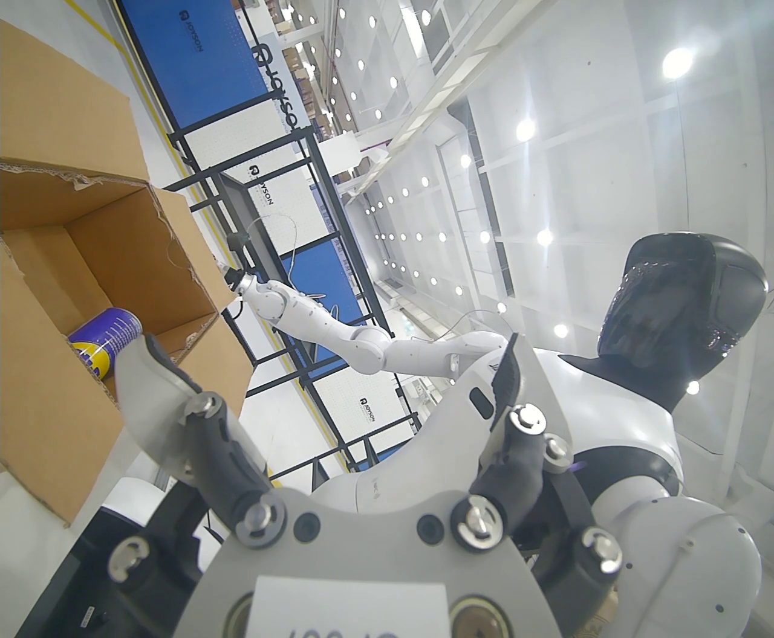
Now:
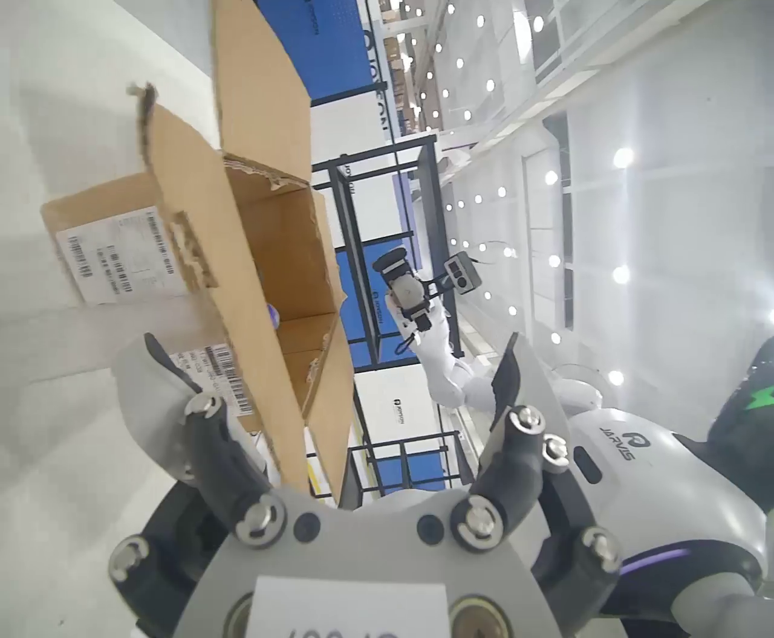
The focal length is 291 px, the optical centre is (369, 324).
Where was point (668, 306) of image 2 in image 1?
[590, 257]
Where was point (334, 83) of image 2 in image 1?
[232, 97]
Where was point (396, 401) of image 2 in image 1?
[363, 400]
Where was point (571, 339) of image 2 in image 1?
[515, 305]
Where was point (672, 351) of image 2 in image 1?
[603, 297]
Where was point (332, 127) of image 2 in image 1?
[238, 141]
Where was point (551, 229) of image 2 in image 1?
[476, 209]
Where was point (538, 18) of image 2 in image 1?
[424, 12]
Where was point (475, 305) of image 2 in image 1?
[424, 292]
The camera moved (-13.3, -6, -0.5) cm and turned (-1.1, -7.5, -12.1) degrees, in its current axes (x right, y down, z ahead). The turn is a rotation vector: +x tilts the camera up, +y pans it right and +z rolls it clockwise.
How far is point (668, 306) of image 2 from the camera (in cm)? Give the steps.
Match in image 1: (590, 257)
Lens distortion: too large to triangulate
Depth by eye ≈ 386.5 cm
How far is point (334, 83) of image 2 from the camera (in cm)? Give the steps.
Match in image 1: (232, 97)
Lens distortion: too large to triangulate
Depth by eye ≈ 264.7 cm
